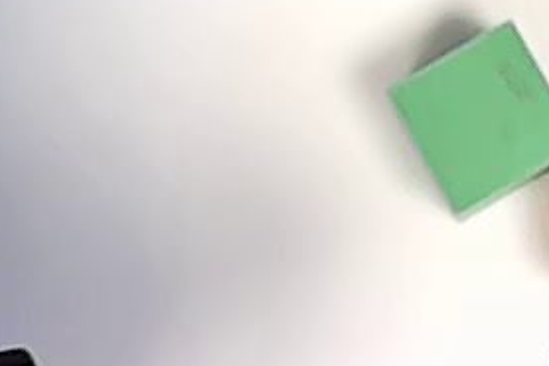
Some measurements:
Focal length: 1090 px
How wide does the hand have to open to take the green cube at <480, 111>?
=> 21 millimeters
